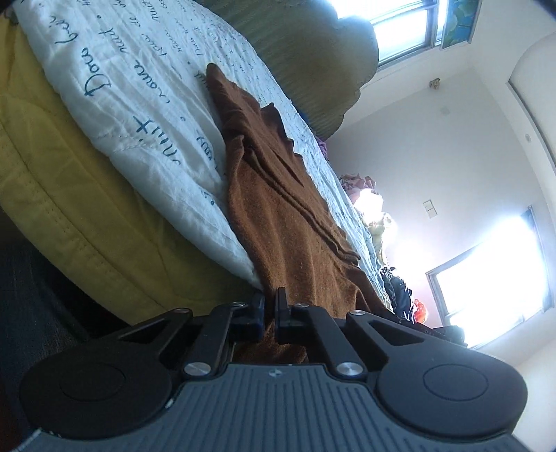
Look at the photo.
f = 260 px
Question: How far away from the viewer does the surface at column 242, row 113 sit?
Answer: 24.0 cm from the camera.

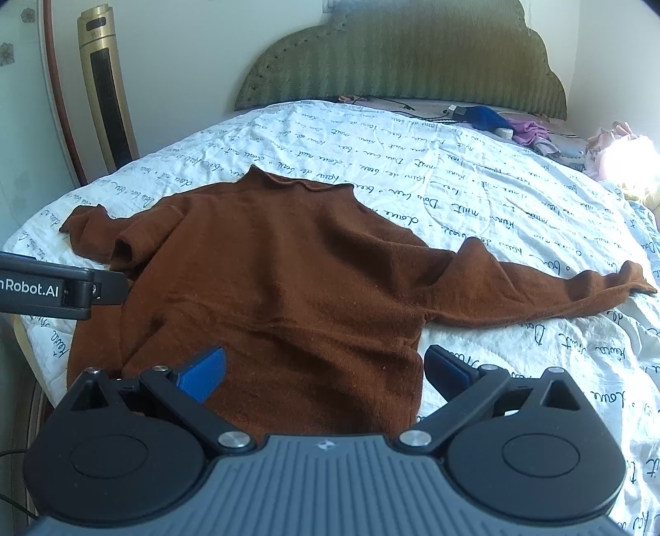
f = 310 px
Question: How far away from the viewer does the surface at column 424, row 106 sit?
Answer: 114.4 cm from the camera.

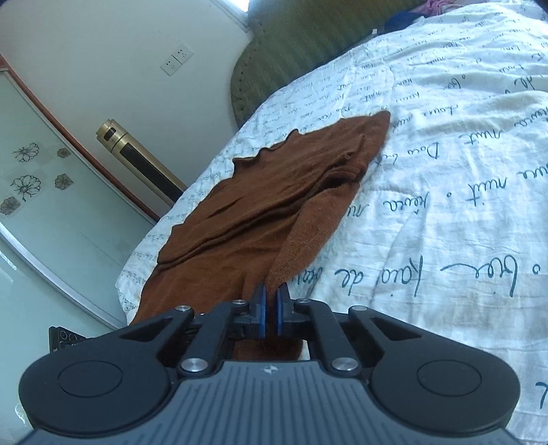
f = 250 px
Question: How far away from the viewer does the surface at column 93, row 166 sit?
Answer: 120.0 cm from the camera.

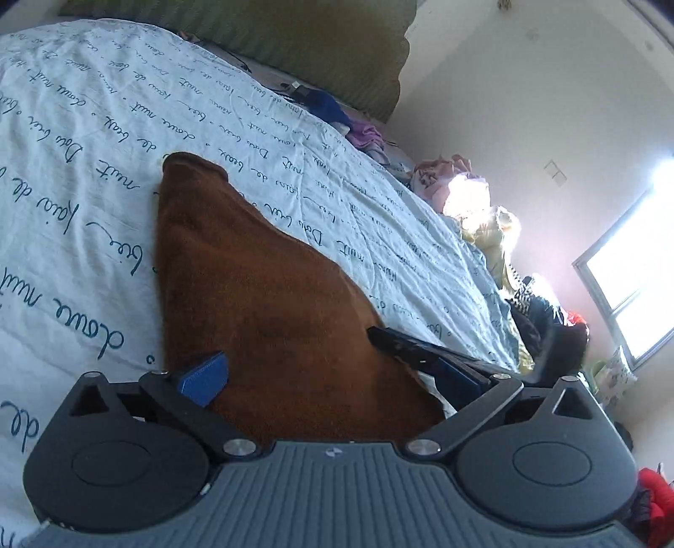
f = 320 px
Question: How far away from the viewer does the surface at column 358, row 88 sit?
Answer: 158.7 cm from the camera.

